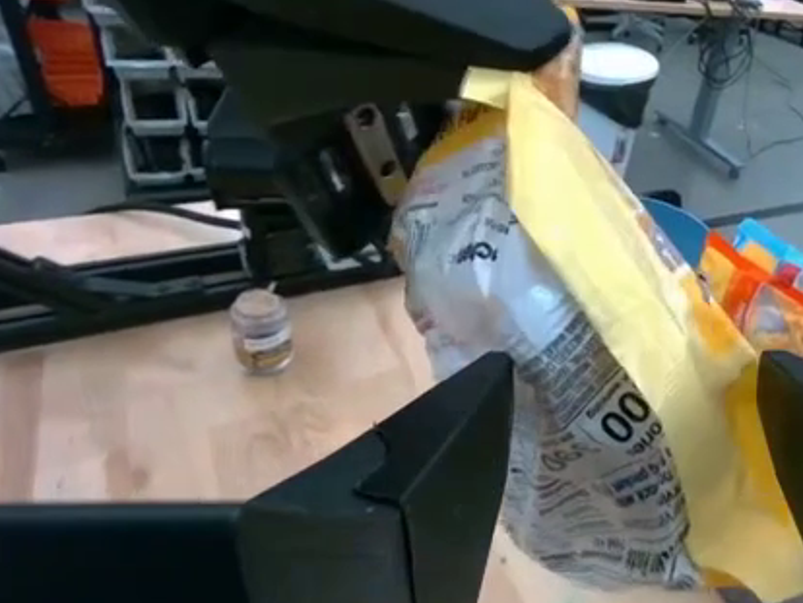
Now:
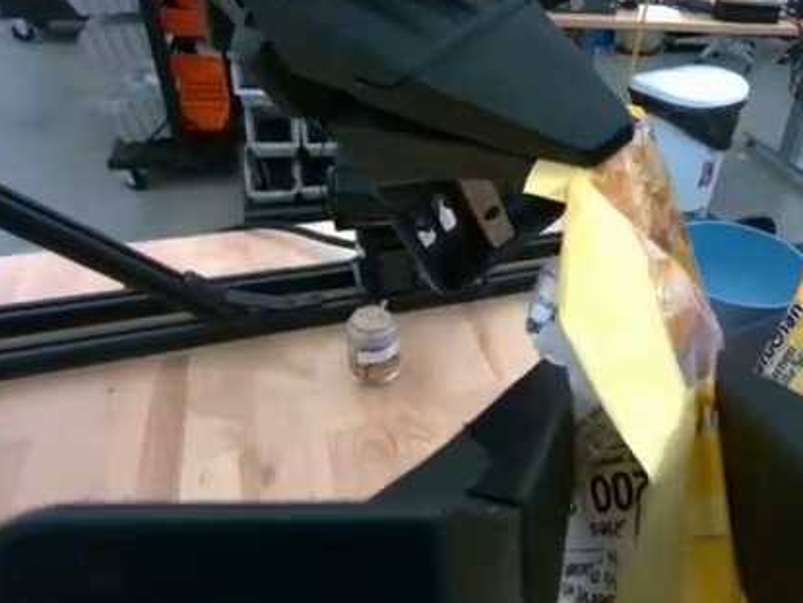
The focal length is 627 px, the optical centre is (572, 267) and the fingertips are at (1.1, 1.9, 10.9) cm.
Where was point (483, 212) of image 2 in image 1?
[378, 166]
